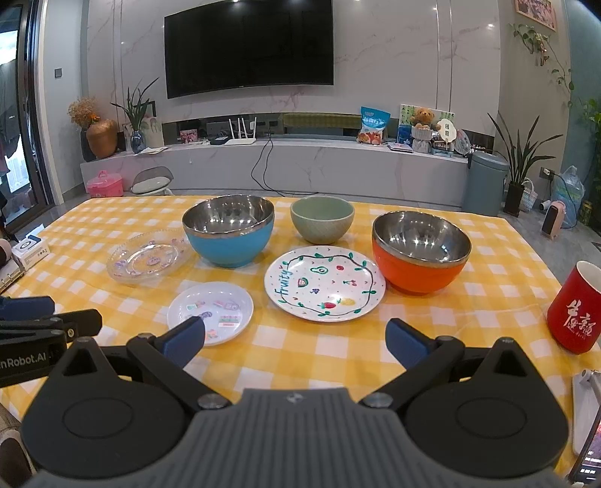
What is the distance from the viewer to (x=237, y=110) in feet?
5.72

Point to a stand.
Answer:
[586,413]

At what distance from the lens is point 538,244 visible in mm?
1149

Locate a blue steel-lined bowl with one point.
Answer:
(228, 230)

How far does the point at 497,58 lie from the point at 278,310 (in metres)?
2.06

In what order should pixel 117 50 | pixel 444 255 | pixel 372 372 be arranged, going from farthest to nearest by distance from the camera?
pixel 117 50 > pixel 444 255 > pixel 372 372

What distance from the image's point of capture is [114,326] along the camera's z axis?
27.2 cm

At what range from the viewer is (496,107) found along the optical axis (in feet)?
4.38

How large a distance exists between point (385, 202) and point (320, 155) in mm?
466

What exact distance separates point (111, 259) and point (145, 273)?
93 mm

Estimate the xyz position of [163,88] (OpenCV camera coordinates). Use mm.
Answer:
(-1010, -1240, 1693)

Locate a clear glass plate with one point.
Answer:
(148, 257)

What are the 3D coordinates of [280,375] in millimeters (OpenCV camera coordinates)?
(-15, 108, 232)

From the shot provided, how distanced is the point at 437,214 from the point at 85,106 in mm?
2674

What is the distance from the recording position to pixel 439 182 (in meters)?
1.50

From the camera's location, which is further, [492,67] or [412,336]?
[492,67]

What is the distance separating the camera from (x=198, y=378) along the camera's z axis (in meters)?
0.23

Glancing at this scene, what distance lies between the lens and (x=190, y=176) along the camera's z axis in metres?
1.79

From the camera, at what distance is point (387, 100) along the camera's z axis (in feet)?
5.00

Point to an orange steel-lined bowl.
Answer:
[421,250]

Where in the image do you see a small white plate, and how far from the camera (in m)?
[210, 311], 0.297 m

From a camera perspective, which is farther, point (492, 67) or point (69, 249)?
point (492, 67)

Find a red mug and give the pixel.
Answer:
[575,308]
